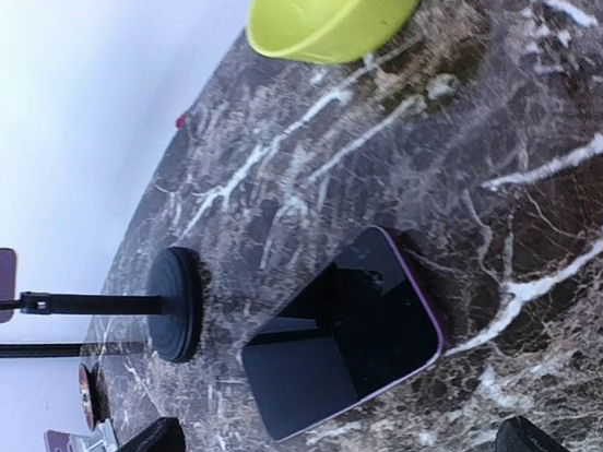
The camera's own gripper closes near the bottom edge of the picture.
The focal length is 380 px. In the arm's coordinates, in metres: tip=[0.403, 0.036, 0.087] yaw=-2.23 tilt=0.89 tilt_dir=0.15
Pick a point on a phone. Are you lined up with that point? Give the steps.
Phone: at (361, 330)
Going straight down, the gripper lands at: (458, 389)
Offset right in the picture ≈ -0.046 m
Offset up in the picture ≈ 0.025 m
Picture right, in the arm's axes = (cos(yaw), sin(yaw)) = (cos(-2.23), sin(-2.23)) = (-0.612, -0.790)
Picture up, in the arm's axes = (-sin(yaw), cos(yaw)) = (0.790, -0.612)
Move = offset right × picture right + offset up × picture up = -0.046 × (-0.612, -0.790) + 0.025 × (0.790, -0.612) = (0.048, 0.021) m
Target = tip + move = (0.403, 0.036) + (0.048, 0.021) = (0.451, 0.057) m
Distance to move = √(0.048² + 0.021²) = 0.052 m
Lined up (within 0.02 m)? 0.052 ≥ 0.02, so no
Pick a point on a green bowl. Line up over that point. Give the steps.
Green bowl: at (317, 35)
Going straight down, the gripper lands at: (458, 389)
Offset right in the picture ≈ -0.031 m
Offset up in the picture ≈ 0.156 m
Picture right, in the arm's axes = (cos(yaw), sin(yaw)) = (cos(-2.23), sin(-2.23)) = (-0.612, -0.790)
Picture up, in the arm's axes = (-sin(yaw), cos(yaw)) = (0.790, -0.612)
Move = offset right × picture right + offset up × picture up = -0.031 × (-0.612, -0.790) + 0.156 × (0.790, -0.612) = (0.142, -0.071) m
Target = tip + move = (0.403, 0.036) + (0.142, -0.071) = (0.545, -0.035) m
Distance to move = √(0.142² + (-0.071)²) = 0.159 m
Lined up already (within 0.02 m)? 0.159 ≥ 0.02, so no
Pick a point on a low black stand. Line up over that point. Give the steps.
Low black stand: at (170, 305)
Going straight down, the gripper lands at: (458, 389)
Offset right in the picture ≈ -0.255 m
Offset up in the picture ≈ 0.034 m
Picture right, in the arm's axes = (cos(yaw), sin(yaw)) = (cos(-2.23), sin(-2.23)) = (-0.612, -0.790)
Picture up, in the arm's axes = (-sin(yaw), cos(yaw)) = (0.790, -0.612)
Move = offset right × picture right + offset up × picture up = -0.255 × (-0.612, -0.790) + 0.034 × (0.790, -0.612) = (0.183, 0.181) m
Target = tip + move = (0.403, 0.036) + (0.183, 0.181) = (0.586, 0.217) m
Distance to move = √(0.183² + 0.181²) = 0.257 m
Lined up already (within 0.02 m)? 0.257 ≥ 0.02, so no
